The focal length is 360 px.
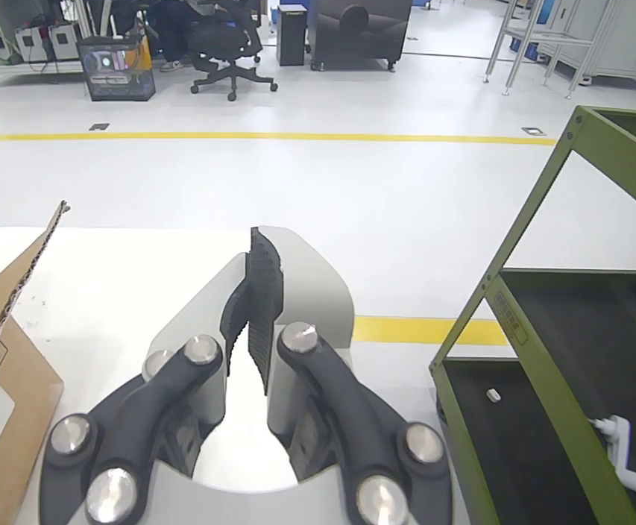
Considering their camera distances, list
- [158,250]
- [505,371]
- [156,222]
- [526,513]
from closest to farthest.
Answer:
[158,250] < [526,513] < [505,371] < [156,222]

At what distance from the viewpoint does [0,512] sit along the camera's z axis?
23.3 cm

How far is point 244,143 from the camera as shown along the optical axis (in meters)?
2.080

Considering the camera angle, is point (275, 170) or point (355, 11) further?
point (355, 11)

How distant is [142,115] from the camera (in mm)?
2270

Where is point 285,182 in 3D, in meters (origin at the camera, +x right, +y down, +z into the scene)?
(-0.183, -0.399, 1.800)

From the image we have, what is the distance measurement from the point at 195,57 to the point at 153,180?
1.441 m

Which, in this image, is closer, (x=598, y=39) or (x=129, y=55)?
(x=129, y=55)

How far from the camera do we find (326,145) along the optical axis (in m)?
2.126

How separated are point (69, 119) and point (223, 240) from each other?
8.057 ft

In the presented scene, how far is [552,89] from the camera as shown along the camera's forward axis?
10.295 ft

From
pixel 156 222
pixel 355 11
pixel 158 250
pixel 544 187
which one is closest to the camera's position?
pixel 158 250

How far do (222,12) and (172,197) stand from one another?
1.429 meters

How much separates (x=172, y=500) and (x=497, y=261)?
0.766 metres

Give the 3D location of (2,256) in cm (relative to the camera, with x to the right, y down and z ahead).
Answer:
(-46.8, -0.7, 45.1)

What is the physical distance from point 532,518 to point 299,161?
5.582 ft

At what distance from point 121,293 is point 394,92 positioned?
285.7 cm

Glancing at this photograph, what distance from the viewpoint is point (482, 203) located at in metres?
1.804

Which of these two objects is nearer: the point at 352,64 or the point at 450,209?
the point at 450,209

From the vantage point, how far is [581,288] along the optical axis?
0.795 metres

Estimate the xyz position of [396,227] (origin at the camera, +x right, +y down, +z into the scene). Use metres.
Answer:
(0.316, -0.147, 1.602)

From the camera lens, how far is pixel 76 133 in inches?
79.40

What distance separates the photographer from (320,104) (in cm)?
258.0
